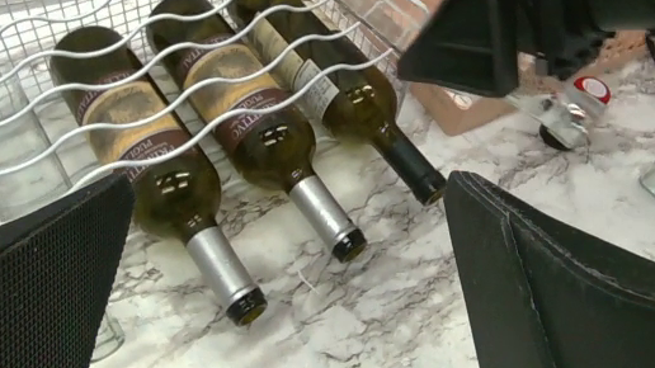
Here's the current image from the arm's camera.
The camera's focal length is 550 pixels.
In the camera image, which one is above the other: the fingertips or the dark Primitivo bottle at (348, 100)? The dark Primitivo bottle at (348, 100).
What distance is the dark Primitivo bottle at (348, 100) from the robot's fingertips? 335 millimetres.
